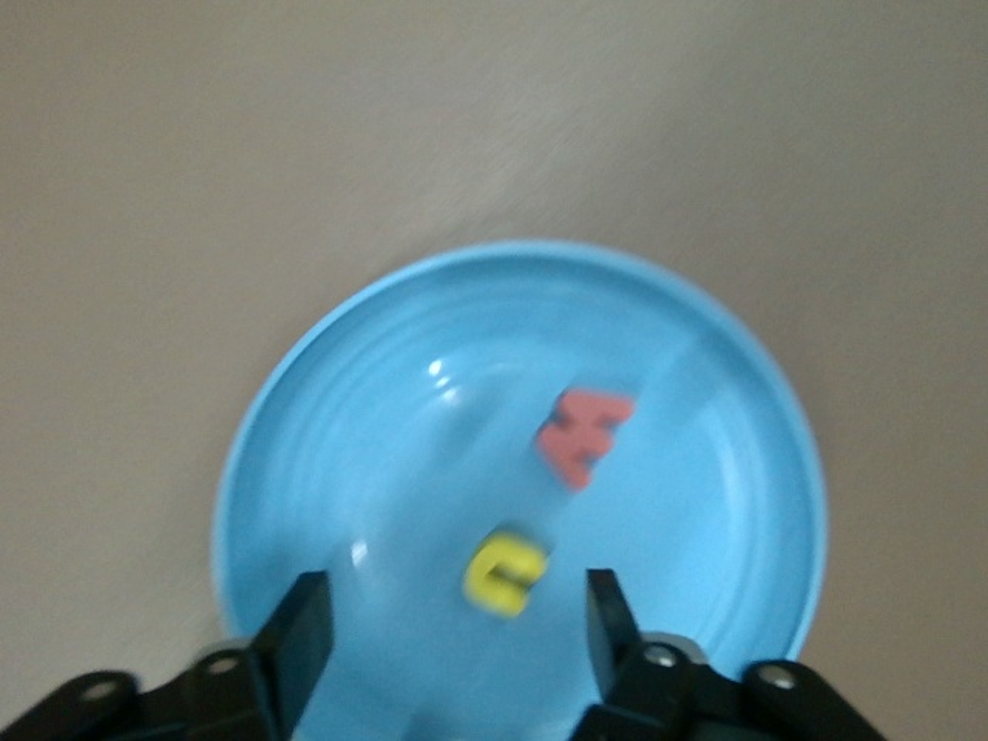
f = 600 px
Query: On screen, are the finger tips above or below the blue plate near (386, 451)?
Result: Below
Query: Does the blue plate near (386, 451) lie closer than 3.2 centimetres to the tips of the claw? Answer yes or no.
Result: No
